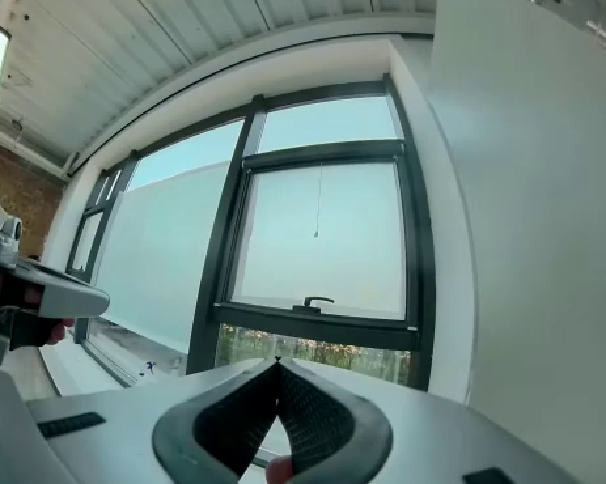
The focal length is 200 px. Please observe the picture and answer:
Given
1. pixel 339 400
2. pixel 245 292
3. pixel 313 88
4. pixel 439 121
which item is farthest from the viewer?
pixel 313 88

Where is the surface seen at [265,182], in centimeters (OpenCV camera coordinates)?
(-21.3, -34.6, 110.6)

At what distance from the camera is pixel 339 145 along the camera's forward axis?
954mm

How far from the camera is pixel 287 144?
1.175 m

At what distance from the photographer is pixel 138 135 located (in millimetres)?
1563

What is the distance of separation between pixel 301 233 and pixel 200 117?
1.499 m

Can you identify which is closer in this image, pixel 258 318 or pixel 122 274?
pixel 258 318

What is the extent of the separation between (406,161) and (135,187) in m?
2.280

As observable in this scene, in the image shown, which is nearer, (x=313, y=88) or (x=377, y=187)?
(x=377, y=187)

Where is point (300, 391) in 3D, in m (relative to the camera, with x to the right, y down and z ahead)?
(0.000, 0.073, 0.081)

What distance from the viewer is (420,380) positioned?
0.527 metres

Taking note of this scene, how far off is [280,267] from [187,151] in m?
1.410

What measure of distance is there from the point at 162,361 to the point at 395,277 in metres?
1.423

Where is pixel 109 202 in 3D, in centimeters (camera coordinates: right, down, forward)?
(-206.9, -49.5, 155.0)

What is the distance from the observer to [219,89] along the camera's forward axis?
1252mm

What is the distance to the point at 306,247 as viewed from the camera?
35.65 inches

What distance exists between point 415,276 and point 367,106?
3.683 feet

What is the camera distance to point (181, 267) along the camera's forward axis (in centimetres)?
102.6

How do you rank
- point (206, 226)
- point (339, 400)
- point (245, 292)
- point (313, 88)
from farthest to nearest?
point (313, 88)
point (206, 226)
point (245, 292)
point (339, 400)

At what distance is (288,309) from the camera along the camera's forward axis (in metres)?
0.769

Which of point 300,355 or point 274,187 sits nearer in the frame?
point 300,355

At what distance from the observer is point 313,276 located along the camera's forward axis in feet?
2.788

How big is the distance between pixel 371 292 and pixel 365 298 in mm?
34
